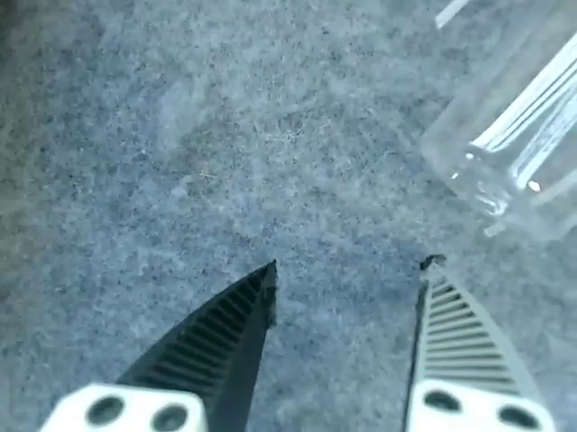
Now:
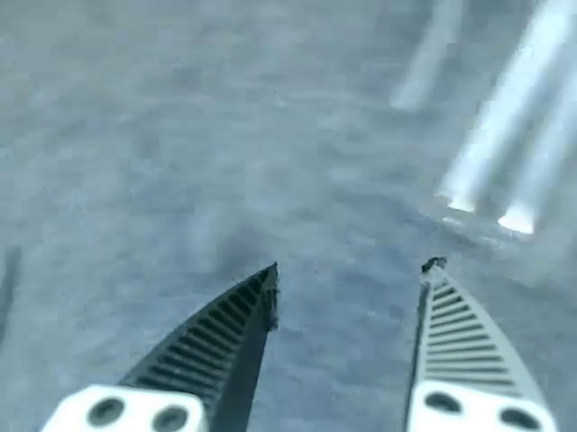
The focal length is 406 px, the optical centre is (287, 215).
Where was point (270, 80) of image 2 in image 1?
out of view
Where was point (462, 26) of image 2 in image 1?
out of view
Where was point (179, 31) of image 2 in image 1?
out of view
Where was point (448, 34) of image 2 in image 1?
out of view
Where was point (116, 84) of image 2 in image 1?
out of view
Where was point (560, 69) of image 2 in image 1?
out of view
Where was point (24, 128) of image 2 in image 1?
out of view
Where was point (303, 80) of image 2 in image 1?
out of view
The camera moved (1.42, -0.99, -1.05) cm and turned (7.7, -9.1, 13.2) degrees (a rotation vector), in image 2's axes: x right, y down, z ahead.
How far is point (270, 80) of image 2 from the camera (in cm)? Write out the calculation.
In image 1: out of view, so can't triangulate
Depth ≈ 15.5 cm
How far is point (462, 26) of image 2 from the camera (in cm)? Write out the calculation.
In image 1: out of view, so can't triangulate
Depth ≈ 13.3 cm
